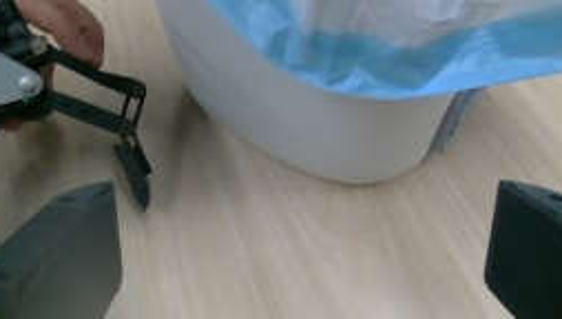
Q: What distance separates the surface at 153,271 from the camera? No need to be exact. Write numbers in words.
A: Two hundred sixty-three millimetres
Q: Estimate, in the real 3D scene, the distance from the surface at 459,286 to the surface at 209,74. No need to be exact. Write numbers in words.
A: One hundred seventy-four millimetres
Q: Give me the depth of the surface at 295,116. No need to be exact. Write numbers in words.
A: Two hundred forty-five millimetres
